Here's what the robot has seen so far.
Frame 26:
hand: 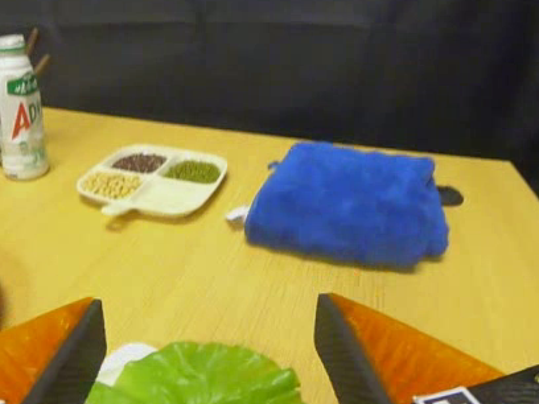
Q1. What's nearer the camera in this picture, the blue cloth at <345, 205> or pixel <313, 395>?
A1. Pixel <313, 395>.

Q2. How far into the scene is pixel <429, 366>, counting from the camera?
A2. 104 millimeters, roughly.

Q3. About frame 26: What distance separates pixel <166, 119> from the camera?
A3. I'd say 828 millimeters.

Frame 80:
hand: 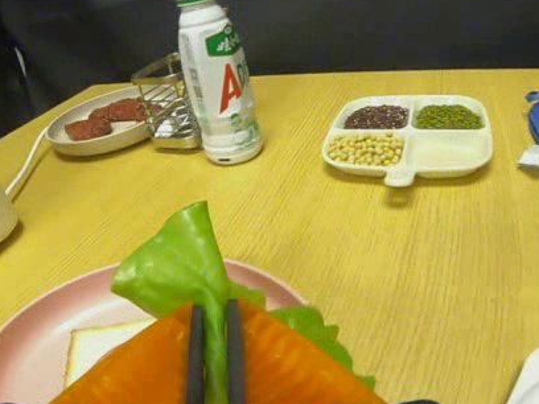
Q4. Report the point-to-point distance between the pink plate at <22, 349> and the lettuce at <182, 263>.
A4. It comes to 156 millimeters.

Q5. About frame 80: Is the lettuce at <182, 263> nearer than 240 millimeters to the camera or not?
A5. yes

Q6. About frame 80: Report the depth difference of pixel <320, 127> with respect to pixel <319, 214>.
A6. By about 128 millimeters.

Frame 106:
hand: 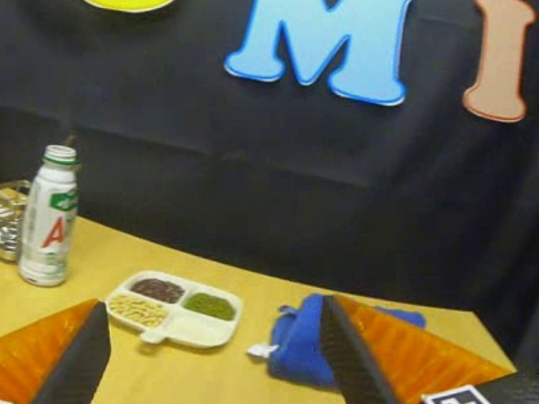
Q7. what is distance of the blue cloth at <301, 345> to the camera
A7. About 438 millimeters.

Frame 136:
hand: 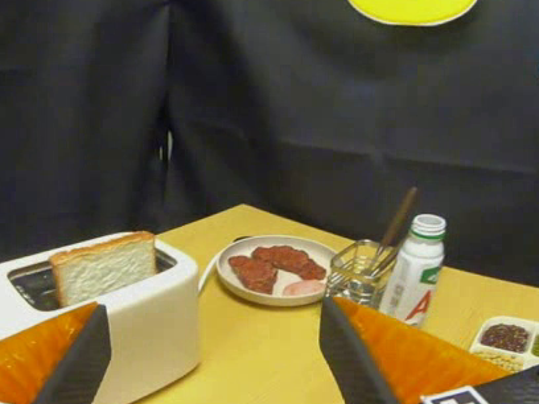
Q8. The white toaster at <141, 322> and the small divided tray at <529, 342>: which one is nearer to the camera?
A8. The white toaster is closer to the camera.

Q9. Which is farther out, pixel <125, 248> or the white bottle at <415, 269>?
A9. The more distant is the white bottle at <415, 269>.

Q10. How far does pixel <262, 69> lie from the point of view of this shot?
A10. Close to 920 millimeters.

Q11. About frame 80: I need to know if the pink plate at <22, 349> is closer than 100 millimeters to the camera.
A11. no

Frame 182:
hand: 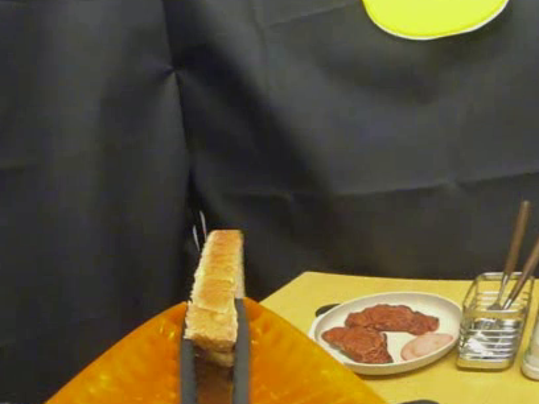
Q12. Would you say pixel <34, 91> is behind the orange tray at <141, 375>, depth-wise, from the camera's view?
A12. yes

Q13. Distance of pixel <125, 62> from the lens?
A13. Maybe 886 millimeters.

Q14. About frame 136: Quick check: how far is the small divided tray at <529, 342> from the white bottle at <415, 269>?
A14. 234 millimeters

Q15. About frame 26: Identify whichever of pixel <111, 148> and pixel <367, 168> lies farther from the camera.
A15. Pixel <111, 148> is farther.

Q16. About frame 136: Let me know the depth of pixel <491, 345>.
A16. 476 millimeters or so.

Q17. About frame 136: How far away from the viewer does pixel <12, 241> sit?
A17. 866 millimeters, roughly.

